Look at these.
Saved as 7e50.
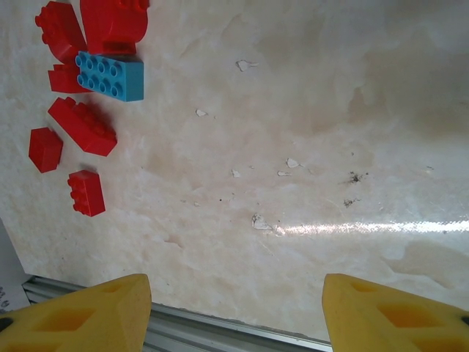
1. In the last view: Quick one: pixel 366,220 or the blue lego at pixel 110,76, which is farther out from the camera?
That would be the blue lego at pixel 110,76.
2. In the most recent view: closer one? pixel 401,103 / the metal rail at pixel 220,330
Pixel 401,103 sits closer.
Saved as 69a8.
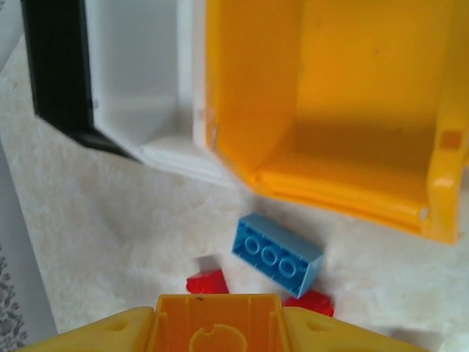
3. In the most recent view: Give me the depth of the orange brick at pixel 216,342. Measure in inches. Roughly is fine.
Depth: 3 in.
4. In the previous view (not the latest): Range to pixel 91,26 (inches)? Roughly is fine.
Somewhere near 8 in.
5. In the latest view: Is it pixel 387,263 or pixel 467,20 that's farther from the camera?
Pixel 387,263 is the farther one.
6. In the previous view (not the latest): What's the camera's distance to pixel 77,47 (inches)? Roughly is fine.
The depth is 11 in.
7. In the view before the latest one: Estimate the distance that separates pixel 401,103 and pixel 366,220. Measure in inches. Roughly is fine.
That's roughly 3 in.
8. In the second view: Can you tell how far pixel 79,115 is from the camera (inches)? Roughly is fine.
I'd say 15 in.
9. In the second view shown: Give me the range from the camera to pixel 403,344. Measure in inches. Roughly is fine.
Estimated at 3 in.
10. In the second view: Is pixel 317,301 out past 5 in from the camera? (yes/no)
yes
